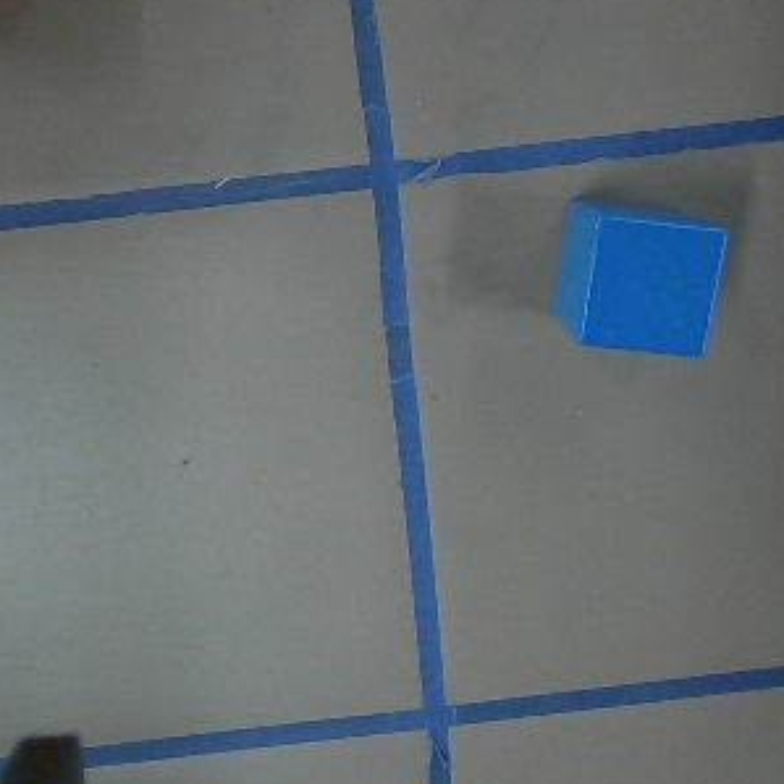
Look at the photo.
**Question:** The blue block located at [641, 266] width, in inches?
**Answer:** Somewhere near 2.4 inches.

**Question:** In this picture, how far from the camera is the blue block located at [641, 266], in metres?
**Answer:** It's about 0.450 metres away.

